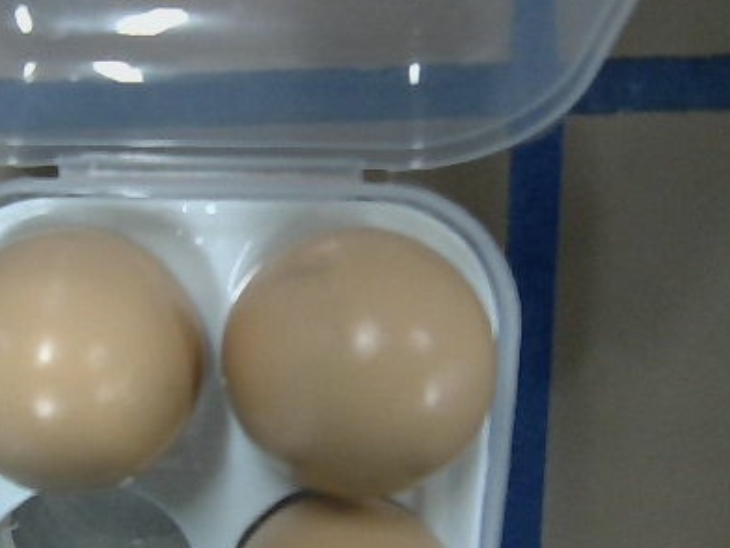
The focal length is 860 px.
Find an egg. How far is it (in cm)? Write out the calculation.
Pixel: (67, 342)
Opposite edges: (67, 228), (67, 489)
Span in the image = 489 - 228 = 261 px
True span ≈ 4.0 cm
Distance = focal length · true span / span in the image = 860 · 4.0 / 261 = 13.2 cm
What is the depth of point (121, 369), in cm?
12.3
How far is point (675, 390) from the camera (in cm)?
17.9
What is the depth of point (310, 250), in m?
0.128
